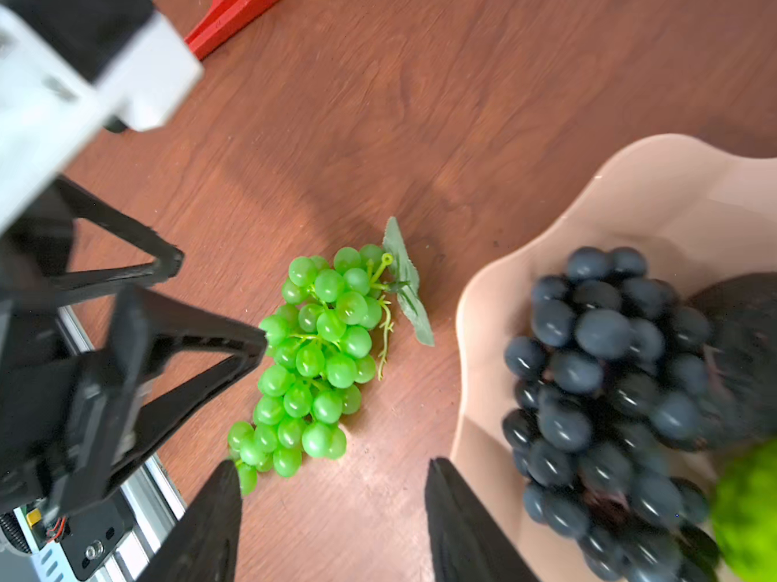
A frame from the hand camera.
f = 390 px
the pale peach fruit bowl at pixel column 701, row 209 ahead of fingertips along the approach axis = 11.1 centimetres.
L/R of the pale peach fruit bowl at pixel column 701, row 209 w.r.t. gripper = Right.
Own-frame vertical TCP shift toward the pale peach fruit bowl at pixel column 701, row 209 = Up.
